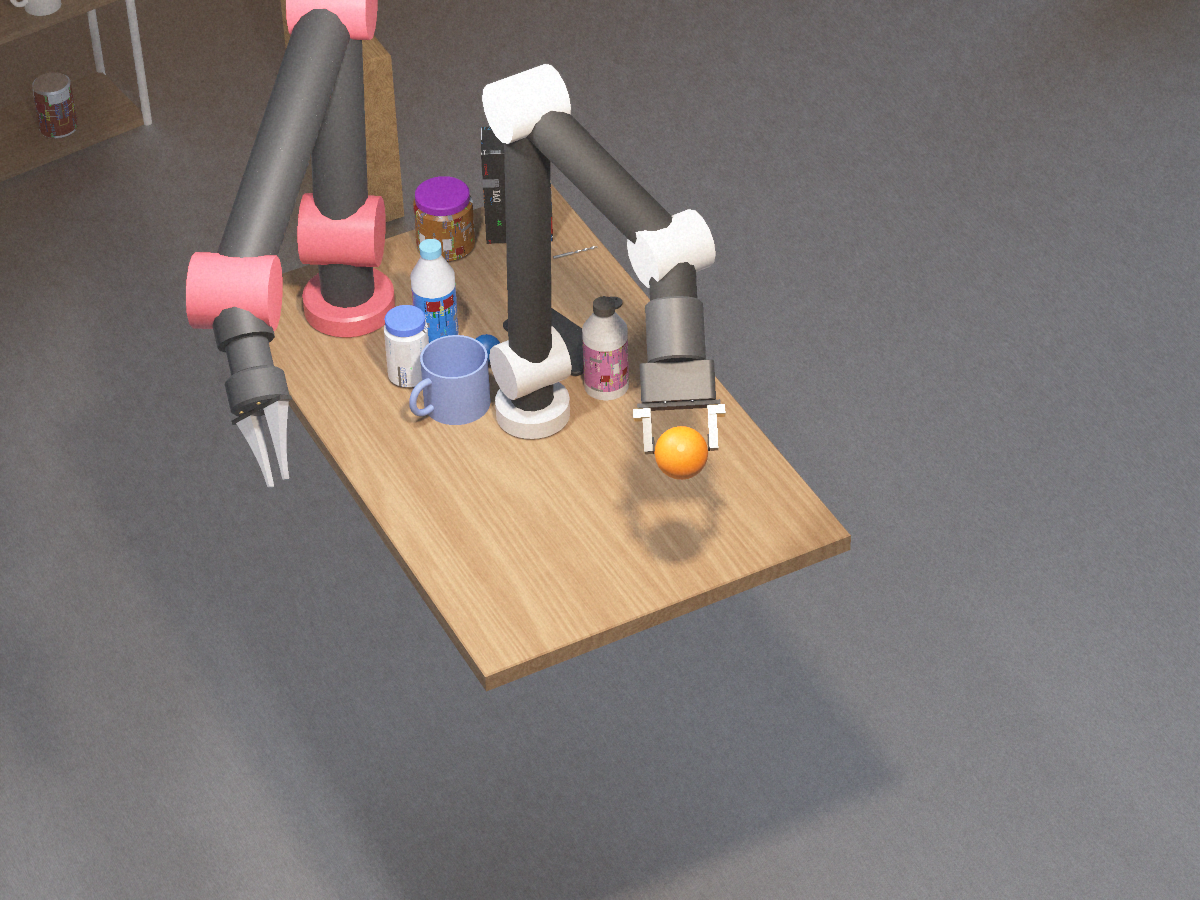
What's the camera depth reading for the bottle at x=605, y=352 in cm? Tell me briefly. The bottle at x=605, y=352 is at a depth of 437 cm.
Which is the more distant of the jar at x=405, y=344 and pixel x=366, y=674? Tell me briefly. Ranking the jar at x=405, y=344 and pixel x=366, y=674 by depth, the farther comes out as pixel x=366, y=674.
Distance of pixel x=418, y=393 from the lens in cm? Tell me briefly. The range from the camera to pixel x=418, y=393 is 435 cm.
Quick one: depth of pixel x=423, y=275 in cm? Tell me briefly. The camera sees pixel x=423, y=275 at a depth of 443 cm.
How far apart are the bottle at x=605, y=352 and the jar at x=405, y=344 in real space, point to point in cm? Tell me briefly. The distance separating the bottle at x=605, y=352 and the jar at x=405, y=344 is roughly 28 cm.
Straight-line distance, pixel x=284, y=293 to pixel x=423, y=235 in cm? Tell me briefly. As the crow flies, pixel x=284, y=293 to pixel x=423, y=235 is 22 cm.
